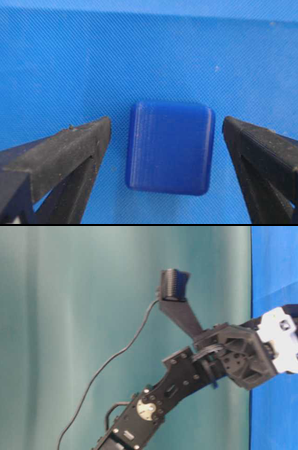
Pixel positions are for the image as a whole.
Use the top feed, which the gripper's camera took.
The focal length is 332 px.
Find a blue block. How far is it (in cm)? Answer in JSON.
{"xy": [169, 145], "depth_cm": 13.6}
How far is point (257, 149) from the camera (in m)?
0.12
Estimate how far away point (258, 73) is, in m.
0.17
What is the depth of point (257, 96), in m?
0.17
